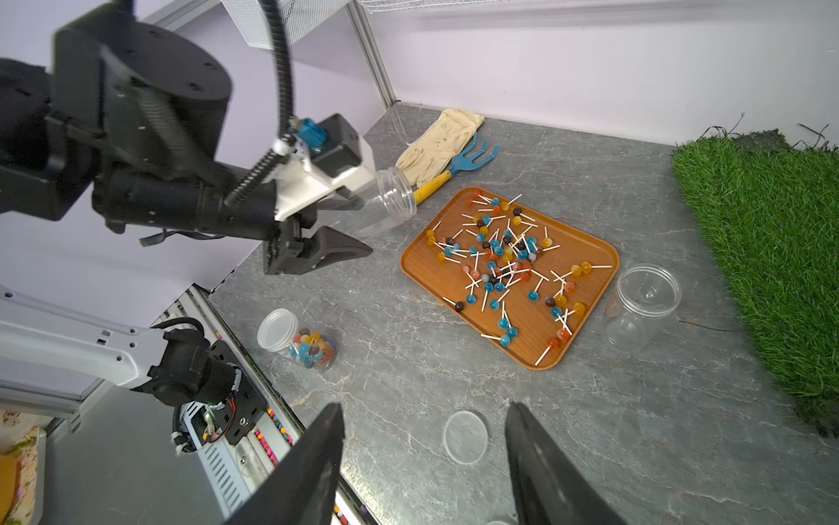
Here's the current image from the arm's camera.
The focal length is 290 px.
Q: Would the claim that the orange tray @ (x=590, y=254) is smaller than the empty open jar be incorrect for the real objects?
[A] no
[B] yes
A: [B]
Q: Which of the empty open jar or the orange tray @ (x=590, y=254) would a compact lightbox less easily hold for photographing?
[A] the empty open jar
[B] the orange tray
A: [B]
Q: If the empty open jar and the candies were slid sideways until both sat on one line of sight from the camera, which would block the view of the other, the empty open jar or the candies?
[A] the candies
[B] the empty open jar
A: [B]
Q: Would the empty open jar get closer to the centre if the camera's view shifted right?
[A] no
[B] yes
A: [B]
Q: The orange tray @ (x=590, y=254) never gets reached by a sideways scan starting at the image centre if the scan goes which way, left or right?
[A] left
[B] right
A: [A]
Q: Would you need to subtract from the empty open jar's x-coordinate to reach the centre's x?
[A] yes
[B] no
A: [A]
